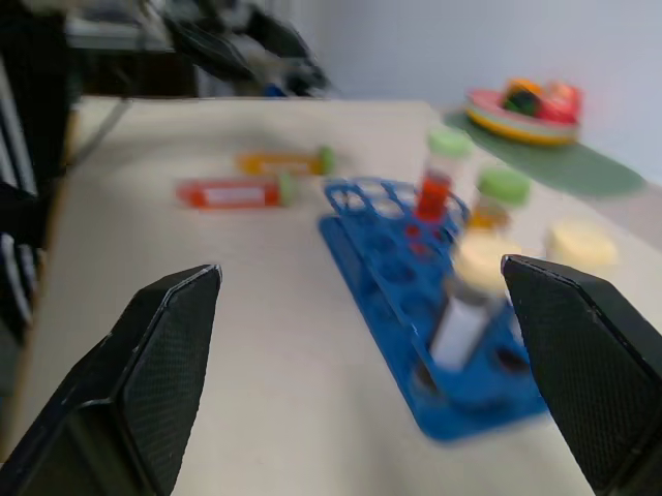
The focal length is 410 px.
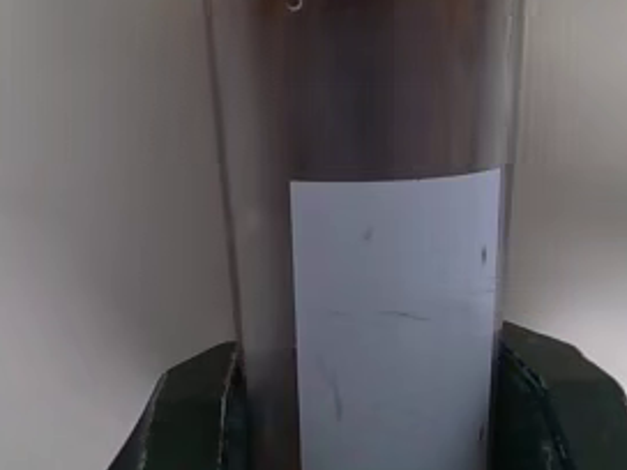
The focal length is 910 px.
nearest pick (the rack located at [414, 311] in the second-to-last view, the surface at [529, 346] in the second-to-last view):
surface at [529, 346] in the second-to-last view
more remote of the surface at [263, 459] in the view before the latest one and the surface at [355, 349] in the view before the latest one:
surface at [355, 349] in the view before the latest one
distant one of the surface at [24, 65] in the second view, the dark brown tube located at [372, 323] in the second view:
surface at [24, 65] in the second view
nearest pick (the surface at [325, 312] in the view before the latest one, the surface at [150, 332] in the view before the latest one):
surface at [150, 332] in the view before the latest one
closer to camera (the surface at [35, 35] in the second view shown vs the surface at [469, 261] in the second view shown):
surface at [469, 261] in the second view shown
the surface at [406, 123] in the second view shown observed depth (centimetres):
7
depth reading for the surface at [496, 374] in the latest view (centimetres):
8
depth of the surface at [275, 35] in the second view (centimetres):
7
